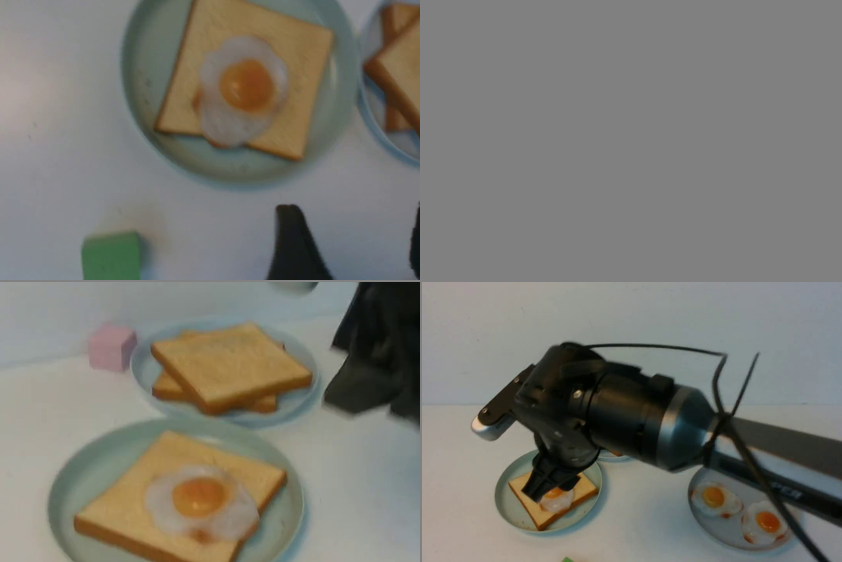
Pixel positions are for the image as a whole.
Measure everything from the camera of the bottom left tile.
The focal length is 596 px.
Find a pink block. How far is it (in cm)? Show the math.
Position in the image: (112, 345)
Opposite edges: (107, 371), (115, 325)
Size in pixels = sqrt((115 - 107)^2 + (371 - 325)^2) = 47 px
Actual size: about 5.0 cm
Depth = focal length * actual size / size in pixels = 596 * 5.0 / 47 = 63.4 cm
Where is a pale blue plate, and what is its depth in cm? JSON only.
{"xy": [145, 371], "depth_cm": 60.9}
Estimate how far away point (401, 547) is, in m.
0.477
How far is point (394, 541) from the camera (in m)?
0.481
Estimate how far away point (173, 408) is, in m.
0.547
